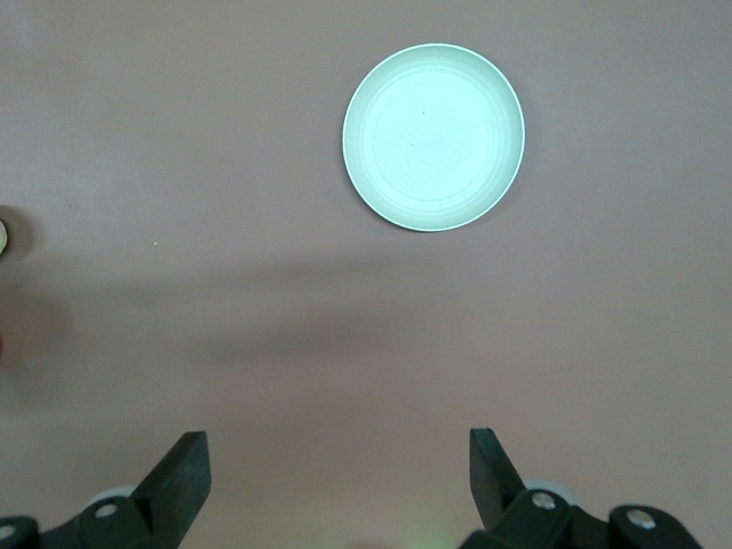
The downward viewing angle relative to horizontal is 79 deg.
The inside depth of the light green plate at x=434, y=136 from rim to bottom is 1.3 cm.
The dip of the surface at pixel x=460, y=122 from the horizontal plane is 1 deg.
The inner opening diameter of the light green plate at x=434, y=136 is 20.9 cm.
